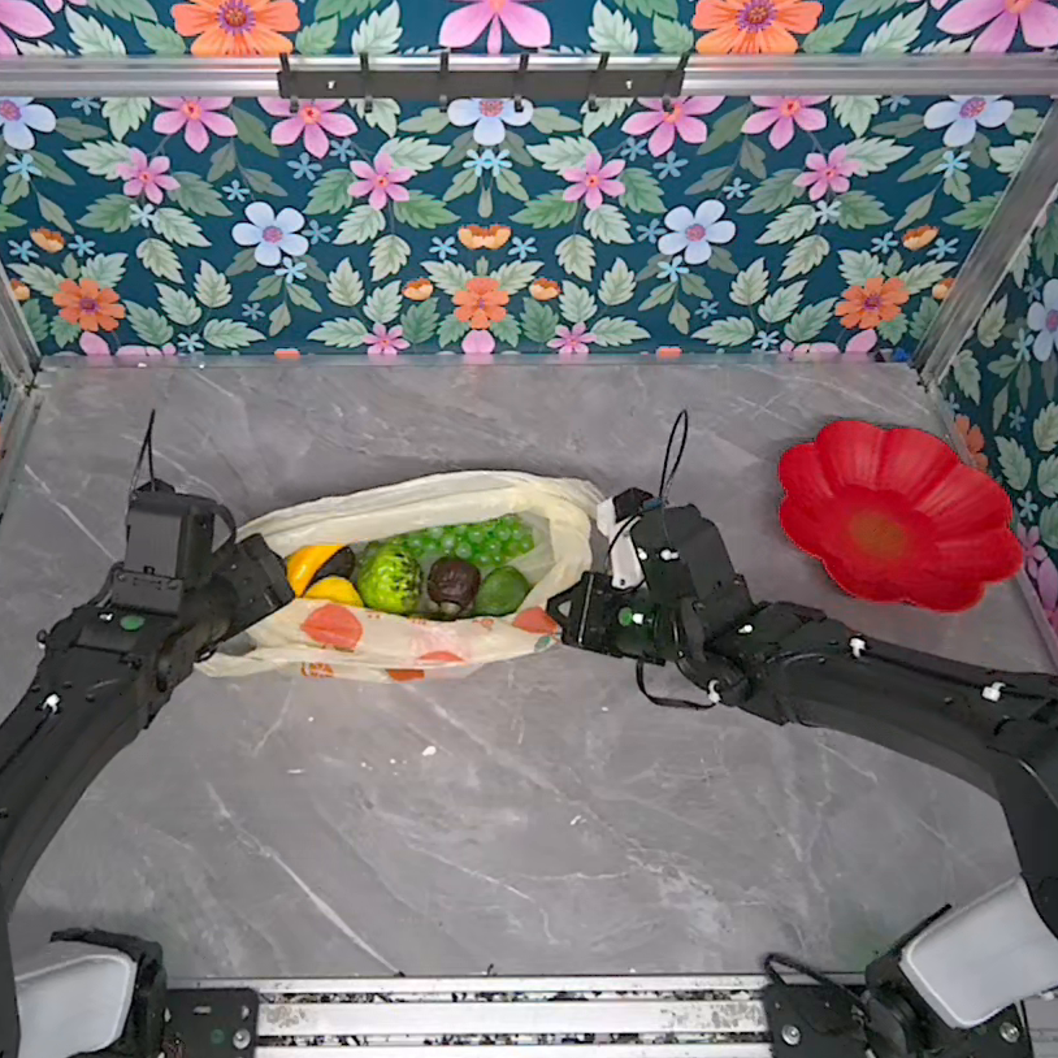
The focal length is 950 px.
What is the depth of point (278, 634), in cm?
89.8
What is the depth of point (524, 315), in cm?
122.4
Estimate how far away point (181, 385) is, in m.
1.219
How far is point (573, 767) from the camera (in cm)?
90.2
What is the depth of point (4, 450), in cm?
120.2
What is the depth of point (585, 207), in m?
1.101
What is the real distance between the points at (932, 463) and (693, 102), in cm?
49.0
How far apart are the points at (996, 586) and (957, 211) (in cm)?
43.2
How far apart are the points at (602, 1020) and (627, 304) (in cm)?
78.3
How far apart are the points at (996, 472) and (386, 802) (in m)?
0.824
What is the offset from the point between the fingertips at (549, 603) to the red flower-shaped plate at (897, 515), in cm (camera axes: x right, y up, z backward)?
41.9, 7.2, -17.6
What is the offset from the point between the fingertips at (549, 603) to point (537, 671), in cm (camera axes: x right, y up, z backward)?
-0.5, -7.8, -5.6
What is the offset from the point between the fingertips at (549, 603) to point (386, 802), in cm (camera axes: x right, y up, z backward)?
-15.4, -17.9, 3.0
